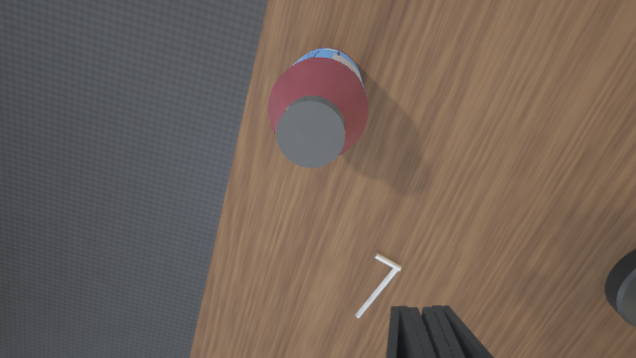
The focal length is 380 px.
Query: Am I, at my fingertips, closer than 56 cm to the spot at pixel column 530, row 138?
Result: Yes.
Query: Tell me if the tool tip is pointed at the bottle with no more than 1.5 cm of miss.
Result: No.
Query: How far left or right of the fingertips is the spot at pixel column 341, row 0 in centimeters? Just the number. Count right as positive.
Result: -0.3
